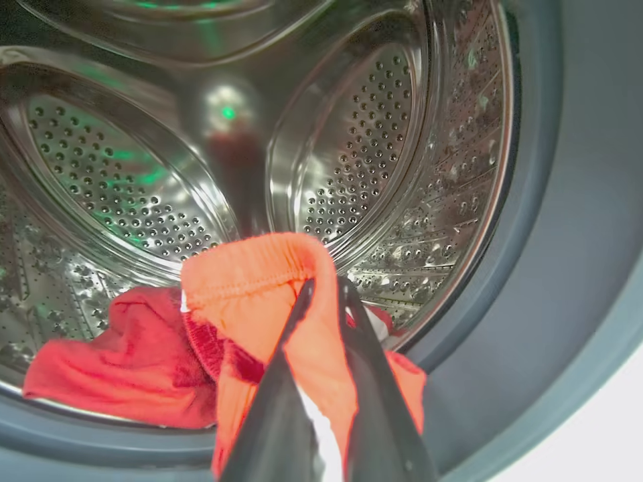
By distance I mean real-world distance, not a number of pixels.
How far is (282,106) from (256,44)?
6.6 centimetres

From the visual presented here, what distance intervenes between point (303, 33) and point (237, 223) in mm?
238

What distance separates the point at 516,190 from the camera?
134 mm

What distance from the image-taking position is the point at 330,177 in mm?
446

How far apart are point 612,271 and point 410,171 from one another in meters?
0.352

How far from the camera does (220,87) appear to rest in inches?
14.94

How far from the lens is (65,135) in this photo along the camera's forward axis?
0.387 metres

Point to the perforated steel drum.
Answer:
(120, 175)

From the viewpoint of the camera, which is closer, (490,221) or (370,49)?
(490,221)

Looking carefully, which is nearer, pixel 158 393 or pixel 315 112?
pixel 158 393

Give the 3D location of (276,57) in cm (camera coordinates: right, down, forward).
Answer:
(-4.9, -19.9, 36.3)

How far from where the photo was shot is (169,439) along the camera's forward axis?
0.197 metres

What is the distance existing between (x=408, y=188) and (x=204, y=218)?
0.912 feet

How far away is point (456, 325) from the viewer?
0.168 metres

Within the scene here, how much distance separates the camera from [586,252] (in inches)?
4.28

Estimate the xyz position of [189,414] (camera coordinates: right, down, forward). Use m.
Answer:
(-0.080, 0.105, 0.190)

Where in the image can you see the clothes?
(247, 274)

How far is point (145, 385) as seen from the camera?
188 mm

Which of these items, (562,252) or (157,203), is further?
(157,203)
